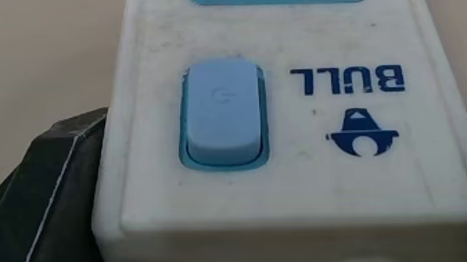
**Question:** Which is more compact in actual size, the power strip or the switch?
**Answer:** switch

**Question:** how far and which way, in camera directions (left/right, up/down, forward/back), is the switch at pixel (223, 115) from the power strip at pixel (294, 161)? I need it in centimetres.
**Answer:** left: 1.0, up: 0.6 and forward: 0.1

